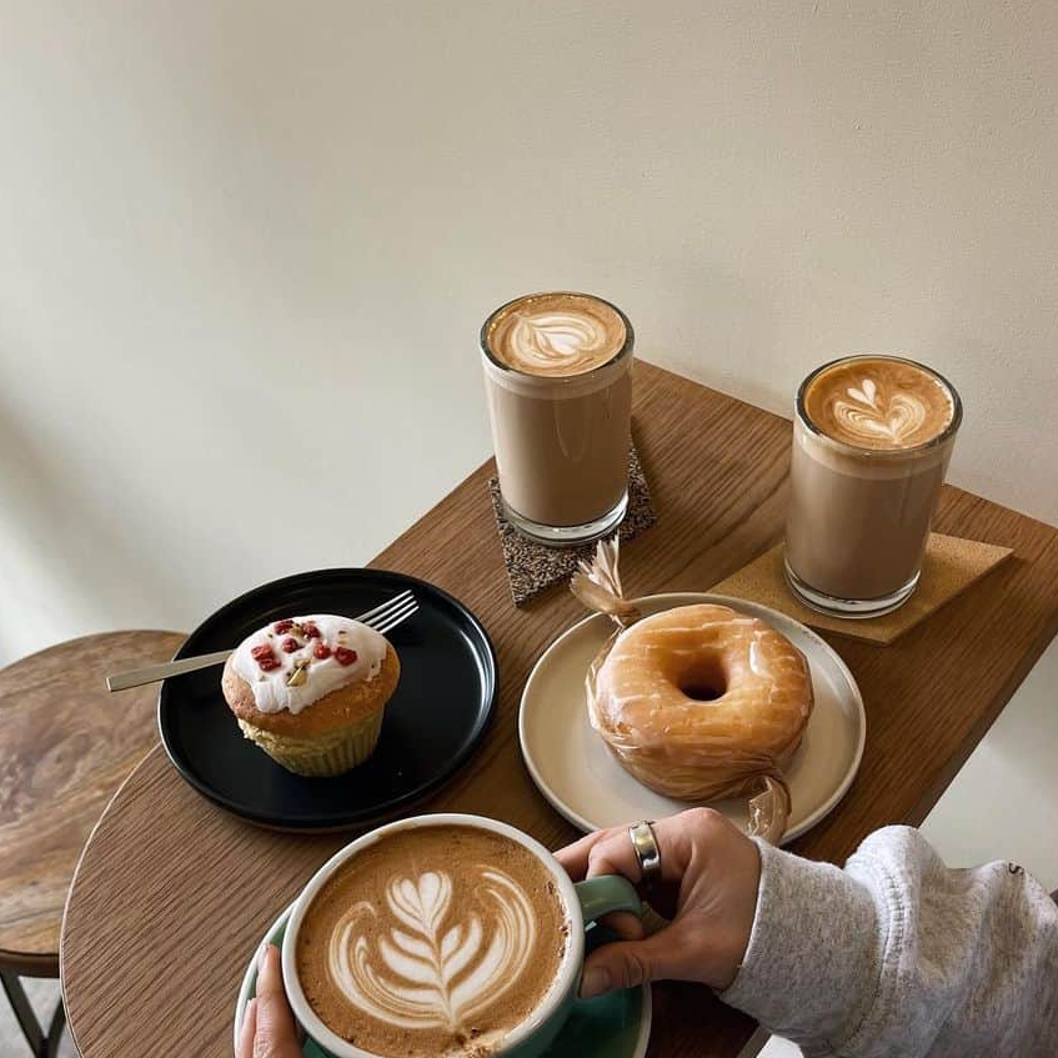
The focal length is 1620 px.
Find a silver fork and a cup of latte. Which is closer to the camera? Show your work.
Silver fork: pixel (216, 658), depth ≈ 76.9 cm
Cup of latte: pixel (442, 951), depth ≈ 60.7 cm
Depths: 60.7 < 76.9
Closer to the camera: cup of latte
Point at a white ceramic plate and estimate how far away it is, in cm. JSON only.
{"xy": [622, 793], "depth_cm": 71.5}
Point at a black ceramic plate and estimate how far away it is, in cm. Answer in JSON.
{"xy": [406, 730], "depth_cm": 75.5}
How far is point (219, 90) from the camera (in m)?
1.001
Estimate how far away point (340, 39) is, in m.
0.909
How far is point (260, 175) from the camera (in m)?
1.032
